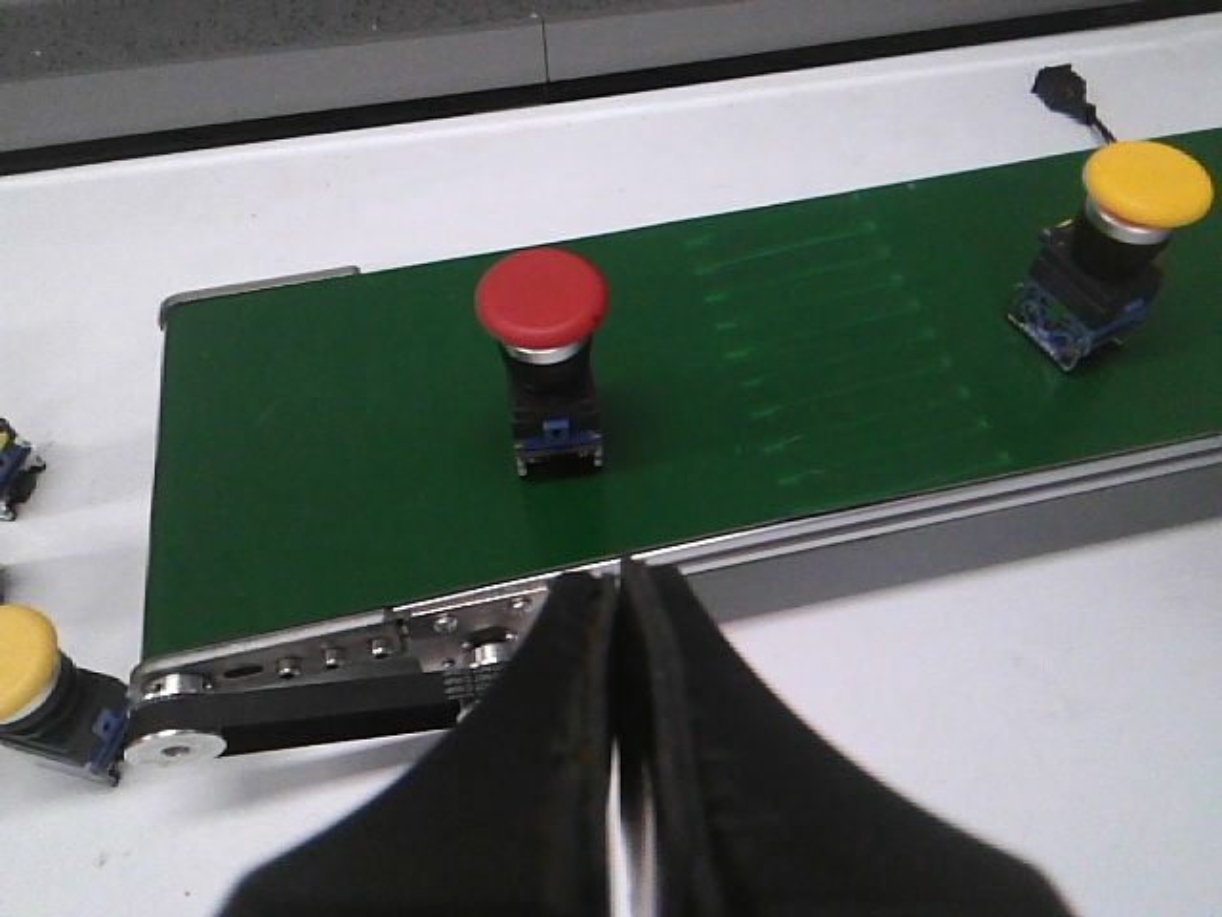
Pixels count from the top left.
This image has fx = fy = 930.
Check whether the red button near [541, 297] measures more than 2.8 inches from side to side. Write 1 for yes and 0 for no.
0
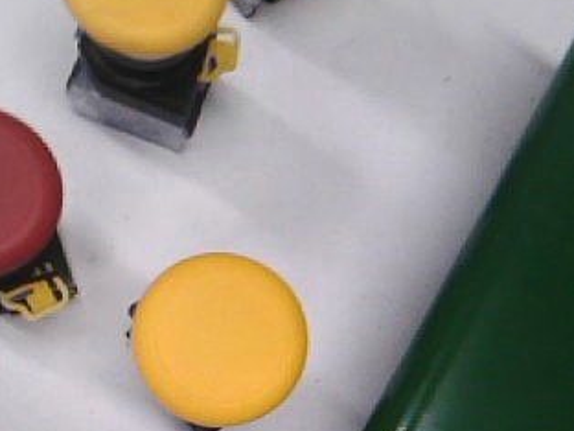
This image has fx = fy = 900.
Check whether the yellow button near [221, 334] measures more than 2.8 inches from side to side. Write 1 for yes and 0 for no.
0
